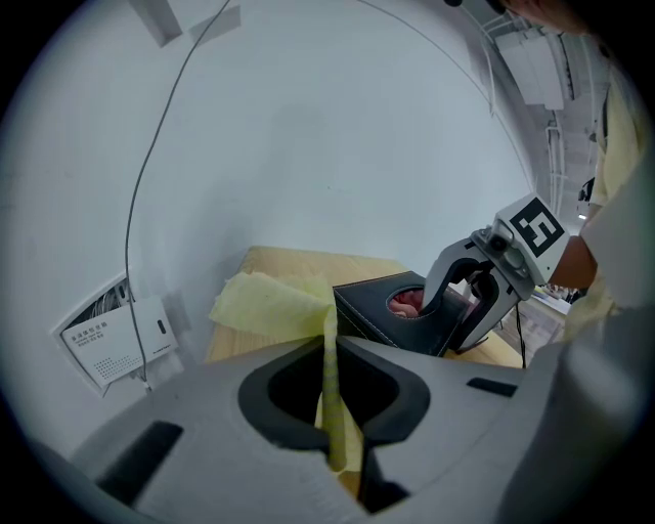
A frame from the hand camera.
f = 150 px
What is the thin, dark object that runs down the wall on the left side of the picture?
A cable.

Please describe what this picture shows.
A fisheye view shows a grey gripper with black fingers holding a yellow, sheet-like material near a black tissue-box-like container on a wooden surface, with a second gripper device at the right and a white wall behind.

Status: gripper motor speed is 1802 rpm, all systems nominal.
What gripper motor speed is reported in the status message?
The reported gripper motor speed is 1802 rpm.

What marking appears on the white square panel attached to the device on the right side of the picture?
The panel bears a black-and-white square fiducial marker pattern.

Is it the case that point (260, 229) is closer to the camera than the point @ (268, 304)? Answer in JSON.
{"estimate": false}

